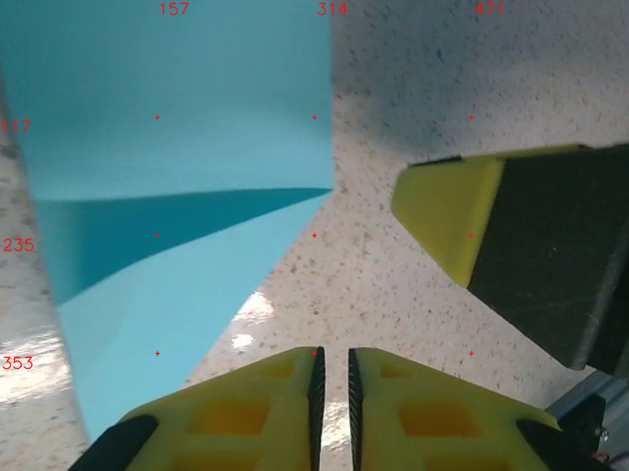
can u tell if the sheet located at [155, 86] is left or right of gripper left
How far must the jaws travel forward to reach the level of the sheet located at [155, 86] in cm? 8.7 centimetres
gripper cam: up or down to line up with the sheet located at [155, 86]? up
